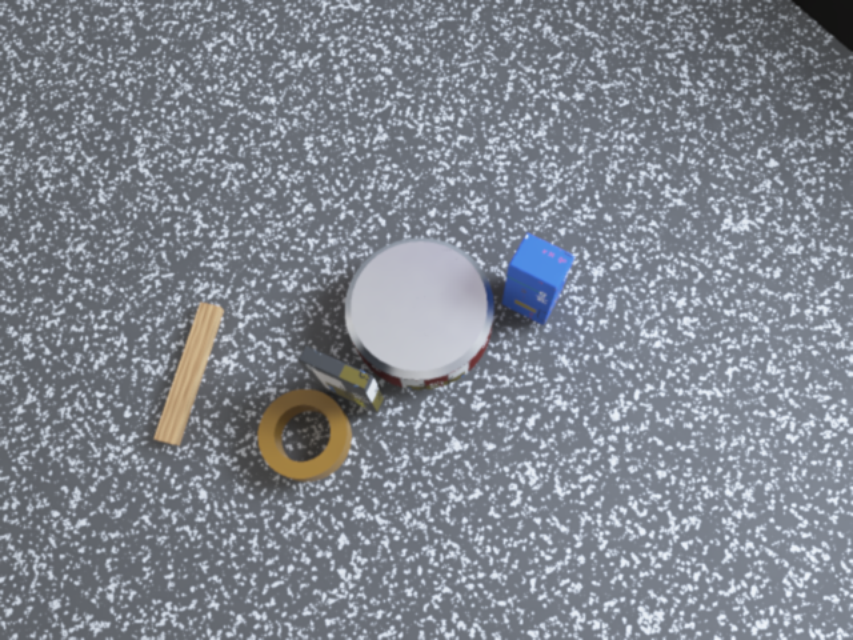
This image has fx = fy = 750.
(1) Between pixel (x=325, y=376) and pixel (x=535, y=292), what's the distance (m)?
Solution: 0.12
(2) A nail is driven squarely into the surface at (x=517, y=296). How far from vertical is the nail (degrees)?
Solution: 90
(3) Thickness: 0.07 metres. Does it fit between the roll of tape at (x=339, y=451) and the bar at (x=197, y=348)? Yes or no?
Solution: no
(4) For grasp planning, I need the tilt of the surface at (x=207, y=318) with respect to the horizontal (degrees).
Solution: 1
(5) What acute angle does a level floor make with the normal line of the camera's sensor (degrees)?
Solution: 72
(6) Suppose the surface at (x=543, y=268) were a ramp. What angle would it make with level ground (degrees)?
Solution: 0
